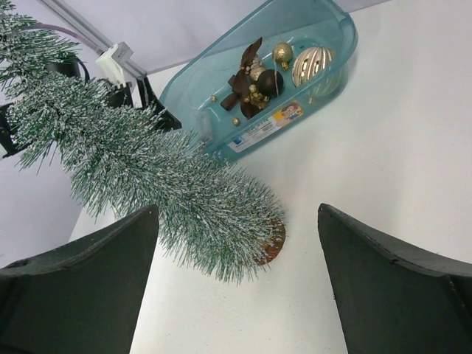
Can I get the width of the dark bauble at column 271, row 82 in centimeters? Return JSON.
=> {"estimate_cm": 4.7}
If you measured from the camera, would the brown star-shaped ornament at column 245, row 82 or the pierced gold bauble at column 310, row 66 be closer? Return JSON.
=> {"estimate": "pierced gold bauble"}
distance from camera to the frosted tree at column 141, row 166 in centimeters? Return JSON.
=> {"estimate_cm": 26.2}
What distance separates the dark bauble at column 271, row 82 from the camera in centimeters? Return JSON.
=> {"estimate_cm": 49.7}
